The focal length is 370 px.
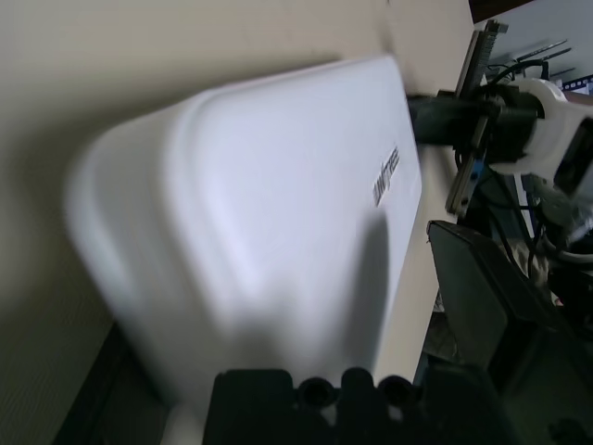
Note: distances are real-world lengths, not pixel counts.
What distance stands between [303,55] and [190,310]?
0.461 feet

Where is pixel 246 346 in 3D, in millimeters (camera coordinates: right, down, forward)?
(-11, 25, 75)

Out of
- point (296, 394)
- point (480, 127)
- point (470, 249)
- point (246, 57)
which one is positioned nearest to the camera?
point (296, 394)

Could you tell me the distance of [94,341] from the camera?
0.092 m

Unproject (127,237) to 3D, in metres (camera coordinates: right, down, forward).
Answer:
(-0.033, 0.002, 0.070)

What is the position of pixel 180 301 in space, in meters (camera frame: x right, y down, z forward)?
(-0.023, 0.015, 0.071)

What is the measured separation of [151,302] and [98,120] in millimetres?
51

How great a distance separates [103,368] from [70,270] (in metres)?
0.031

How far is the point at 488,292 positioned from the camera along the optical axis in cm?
8.4

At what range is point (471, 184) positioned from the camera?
0.901 feet

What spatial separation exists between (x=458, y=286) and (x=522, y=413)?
0.111 ft

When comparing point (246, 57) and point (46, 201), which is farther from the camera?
point (246, 57)

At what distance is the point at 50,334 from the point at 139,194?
0.146 ft

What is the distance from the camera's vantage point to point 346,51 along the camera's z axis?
8.17 inches

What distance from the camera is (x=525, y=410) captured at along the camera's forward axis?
0.243 feet

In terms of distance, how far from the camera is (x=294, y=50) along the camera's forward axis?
0.164m

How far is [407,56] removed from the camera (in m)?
0.300

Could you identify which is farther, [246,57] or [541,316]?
[246,57]

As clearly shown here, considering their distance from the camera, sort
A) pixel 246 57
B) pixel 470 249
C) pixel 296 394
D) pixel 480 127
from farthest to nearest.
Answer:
pixel 480 127, pixel 246 57, pixel 470 249, pixel 296 394

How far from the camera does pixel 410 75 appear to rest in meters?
0.309

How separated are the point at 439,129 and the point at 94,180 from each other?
0.805 ft

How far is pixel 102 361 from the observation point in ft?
0.231

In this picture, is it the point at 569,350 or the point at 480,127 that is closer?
the point at 569,350
